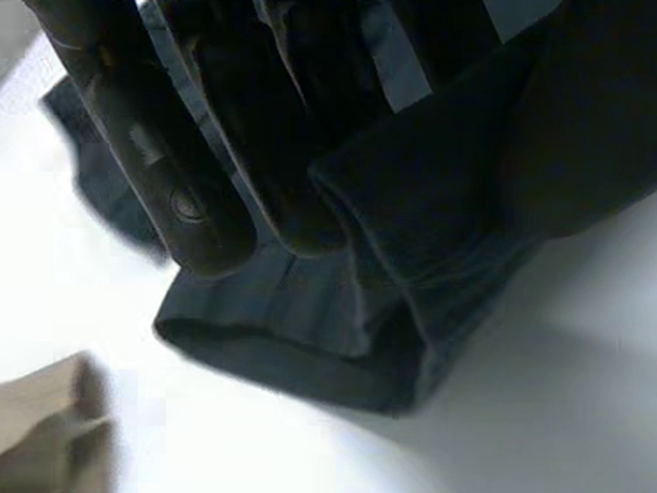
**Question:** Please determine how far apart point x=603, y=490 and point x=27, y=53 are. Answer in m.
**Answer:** About 0.750 m, straight-line.

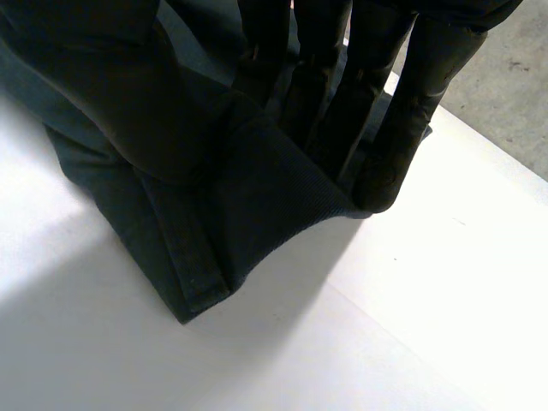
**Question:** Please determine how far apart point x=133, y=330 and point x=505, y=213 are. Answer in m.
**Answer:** About 0.367 m, straight-line.

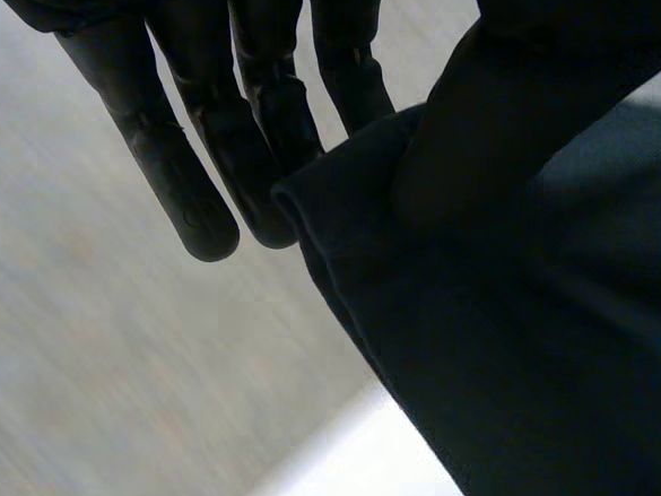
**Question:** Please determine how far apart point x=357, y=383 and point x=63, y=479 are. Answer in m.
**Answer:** About 0.387 m, straight-line.

